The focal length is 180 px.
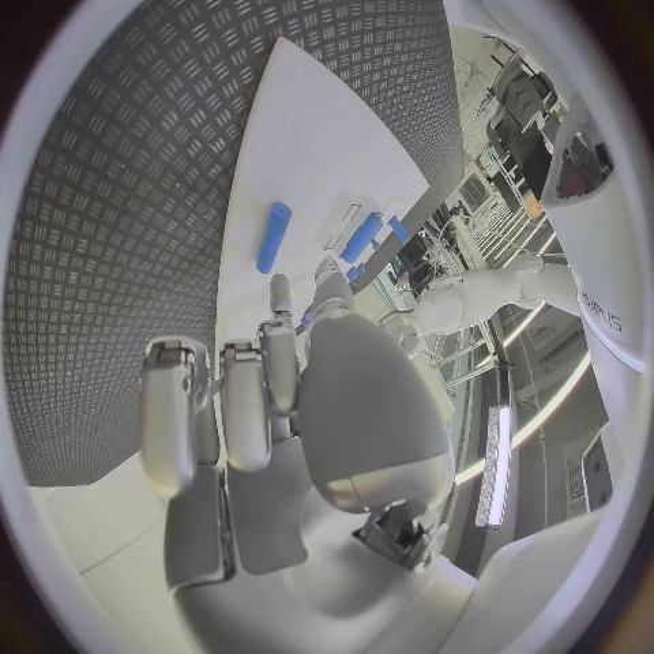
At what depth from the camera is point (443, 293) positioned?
14.29 inches

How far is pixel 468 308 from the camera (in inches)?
13.56
